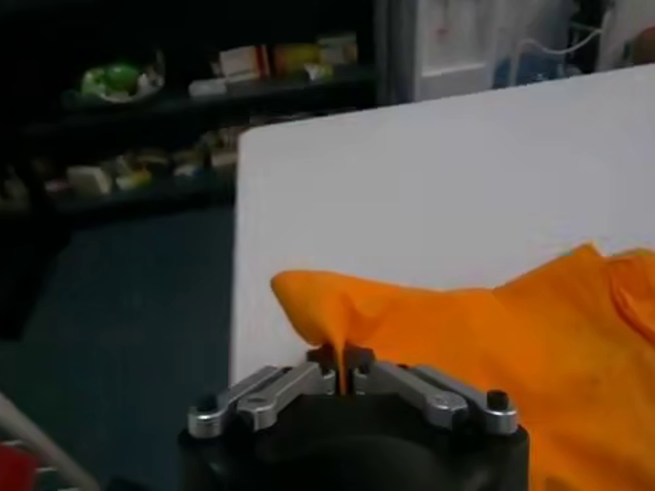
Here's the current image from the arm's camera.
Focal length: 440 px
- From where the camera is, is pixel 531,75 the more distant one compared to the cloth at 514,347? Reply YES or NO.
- YES
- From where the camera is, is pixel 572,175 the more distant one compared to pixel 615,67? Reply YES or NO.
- NO
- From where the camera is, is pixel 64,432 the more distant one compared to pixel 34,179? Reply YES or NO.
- NO
